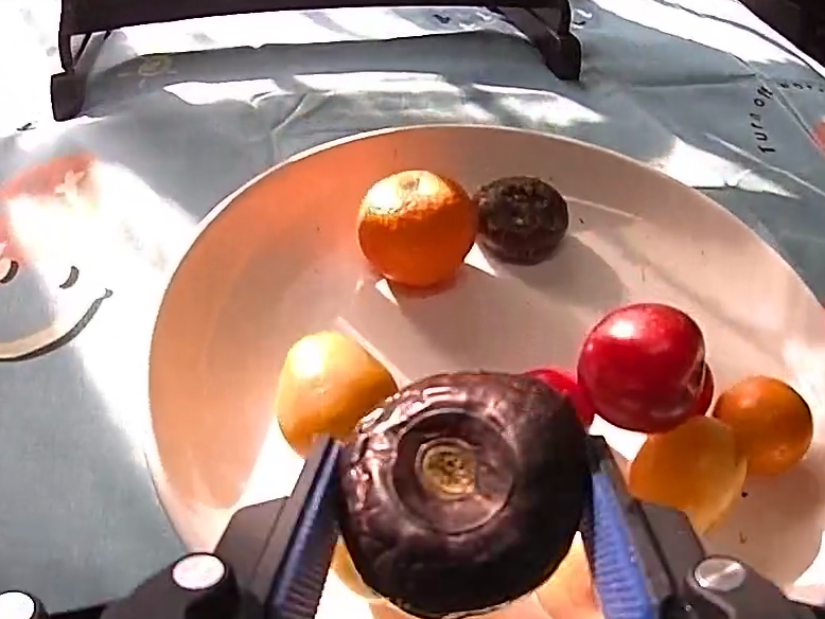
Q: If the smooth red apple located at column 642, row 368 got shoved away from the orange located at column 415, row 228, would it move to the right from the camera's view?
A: yes
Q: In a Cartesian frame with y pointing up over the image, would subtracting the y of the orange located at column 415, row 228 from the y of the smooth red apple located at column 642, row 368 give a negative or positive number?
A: negative
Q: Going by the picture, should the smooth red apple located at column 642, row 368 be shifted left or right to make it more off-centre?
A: right
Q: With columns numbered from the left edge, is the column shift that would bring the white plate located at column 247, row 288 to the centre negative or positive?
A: positive
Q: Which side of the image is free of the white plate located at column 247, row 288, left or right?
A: right
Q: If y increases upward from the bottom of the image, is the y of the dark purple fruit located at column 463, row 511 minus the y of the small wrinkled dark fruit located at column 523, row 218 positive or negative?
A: negative
